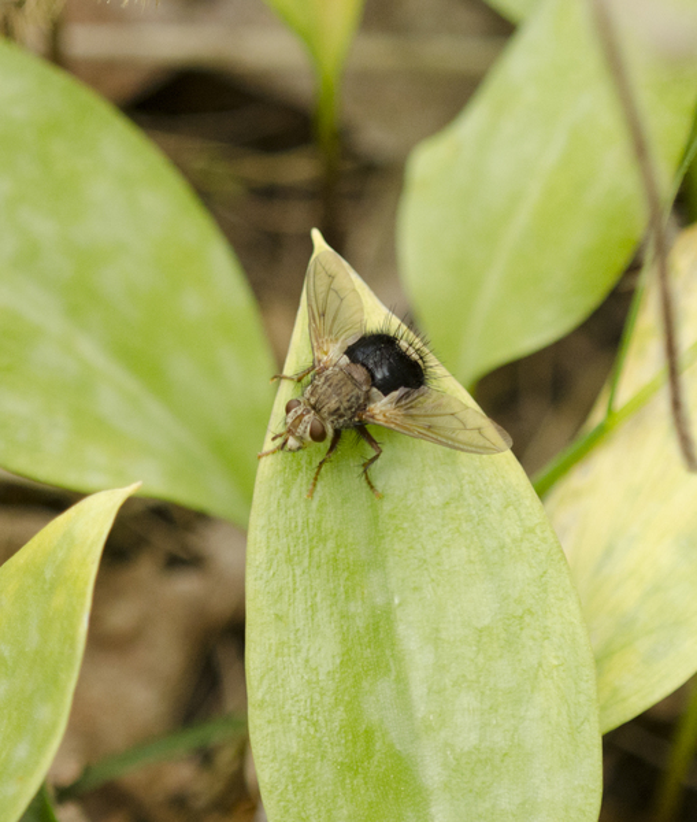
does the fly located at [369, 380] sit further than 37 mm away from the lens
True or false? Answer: true
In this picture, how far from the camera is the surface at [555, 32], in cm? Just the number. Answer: 9.6
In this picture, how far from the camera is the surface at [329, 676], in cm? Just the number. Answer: 6.8
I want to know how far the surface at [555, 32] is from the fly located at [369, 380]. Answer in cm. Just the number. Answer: 3.5
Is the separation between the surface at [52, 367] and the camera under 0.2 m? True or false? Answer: true
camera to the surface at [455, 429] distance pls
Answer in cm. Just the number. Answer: 7.2
